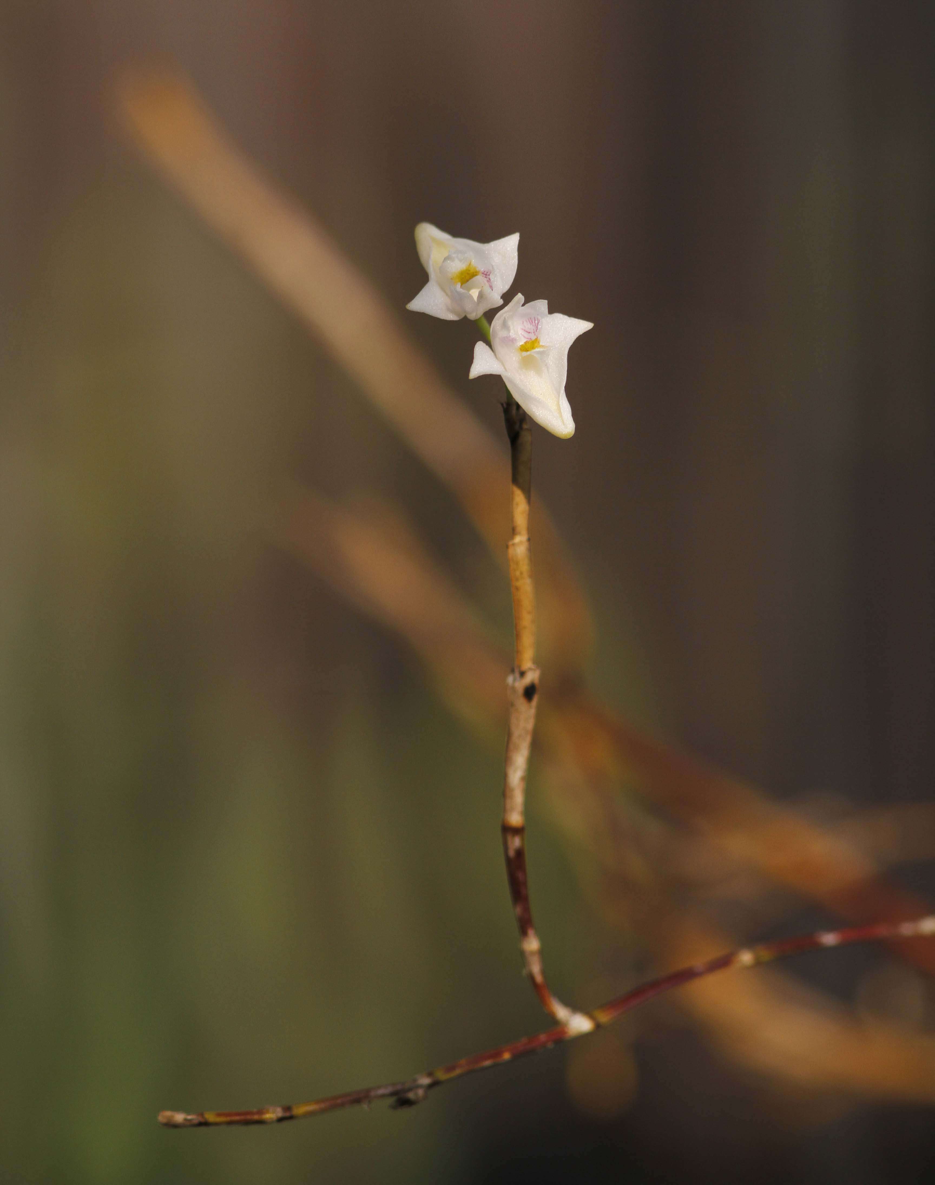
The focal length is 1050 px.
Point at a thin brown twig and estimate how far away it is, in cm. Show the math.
Location: (525, 715)
Opposite edges: (511, 397), (549, 1013)
Apparent size = sqrt((549 - 511)^2 + (1013 - 397)^2) = 617 px
Real size ≈ 7.3 cm
Distance = focal length * real size / apparent size = 1050 * 7.3 / 617 = 12.4 cm
